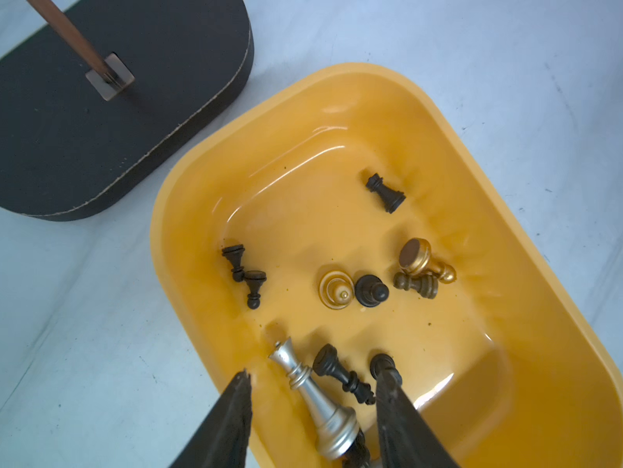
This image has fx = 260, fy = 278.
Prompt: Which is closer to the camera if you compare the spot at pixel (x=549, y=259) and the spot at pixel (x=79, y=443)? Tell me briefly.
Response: I'd say the spot at pixel (x=79, y=443).

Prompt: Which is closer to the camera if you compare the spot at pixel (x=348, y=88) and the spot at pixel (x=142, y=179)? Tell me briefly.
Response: I'd say the spot at pixel (x=348, y=88).

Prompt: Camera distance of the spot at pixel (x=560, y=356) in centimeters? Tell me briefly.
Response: It's about 14.8 cm away.

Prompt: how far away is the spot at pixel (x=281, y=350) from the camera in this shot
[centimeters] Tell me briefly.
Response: Somewhere near 16.2 cm.

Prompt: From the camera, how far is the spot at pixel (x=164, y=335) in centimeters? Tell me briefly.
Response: It's roughly 17.6 cm from the lens.

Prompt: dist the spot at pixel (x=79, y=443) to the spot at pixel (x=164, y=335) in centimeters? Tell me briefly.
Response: About 8.1 cm, straight-line.

